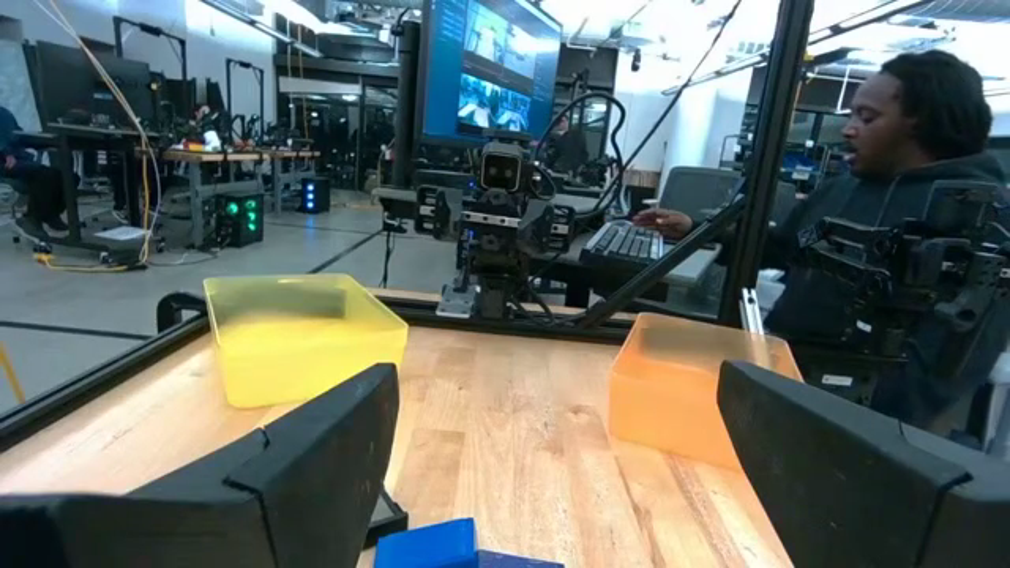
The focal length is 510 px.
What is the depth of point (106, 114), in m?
3.625
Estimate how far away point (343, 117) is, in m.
5.084
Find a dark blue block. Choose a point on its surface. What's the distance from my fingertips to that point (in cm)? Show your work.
Where the fingertips would meet: at (556, 379), depth: about 11.0 cm
Dark blue block: at (439, 545), depth: about 31.0 cm
Forward = object depth - fingertip depth = 31.0 - 11.0 = 20.0 cm
Right of the fingertips: about -5.3 cm
Down from the fingertips: about 13.6 cm
Straight-line distance = sqrt(forward^2 + right^2 + down^2) = sqrt(20.0^2 + (-5.3)^2 + 13.6^2) = 24.8 cm
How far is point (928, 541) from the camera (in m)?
0.060
